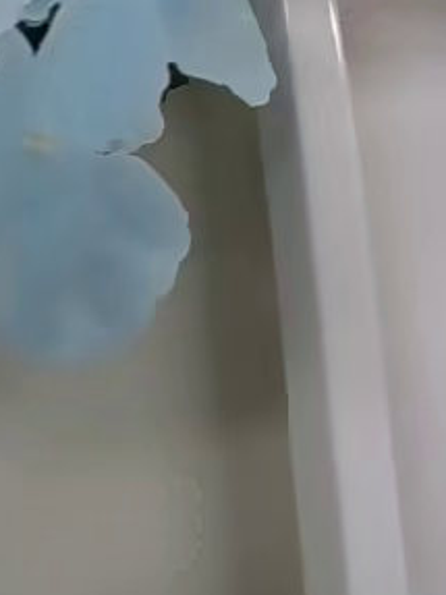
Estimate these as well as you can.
> Is the spot at <117, 328> farther from the camera than the spot at <293, 212>, or is it the other way around?
The spot at <293, 212> is the more distant one.
> Give me the range from the camera to the spot at <208, 216>.
20.5 centimeters or so.
> what is distance of the spot at <262, 332> to the camera
20.9 centimeters from the camera.
> depth of the spot at <65, 567>
Maybe 20.6 centimeters.
> Let me check the distance from the spot at <262, 332> to the spot at <235, 376>.
Estimated: 1.3 centimeters.
